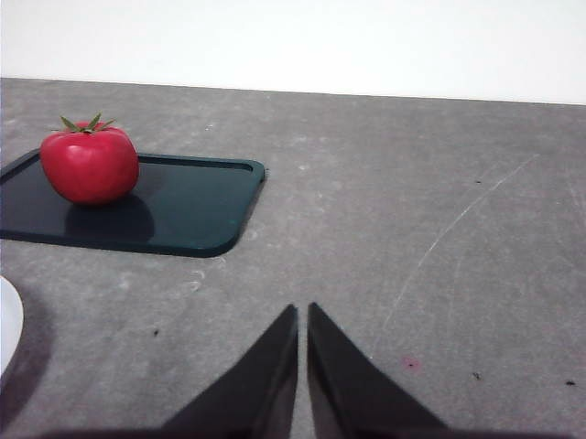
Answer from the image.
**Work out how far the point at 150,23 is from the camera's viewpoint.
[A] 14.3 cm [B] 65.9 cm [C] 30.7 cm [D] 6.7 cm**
[B] 65.9 cm

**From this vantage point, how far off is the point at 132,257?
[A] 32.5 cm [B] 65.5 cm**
[A] 32.5 cm

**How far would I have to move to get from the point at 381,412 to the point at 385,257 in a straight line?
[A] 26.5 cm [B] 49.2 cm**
[A] 26.5 cm

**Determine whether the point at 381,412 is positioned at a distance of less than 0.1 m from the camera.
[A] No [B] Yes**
[B] Yes

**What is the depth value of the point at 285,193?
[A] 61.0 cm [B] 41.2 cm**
[B] 41.2 cm

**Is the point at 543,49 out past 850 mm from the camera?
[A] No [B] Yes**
[A] No

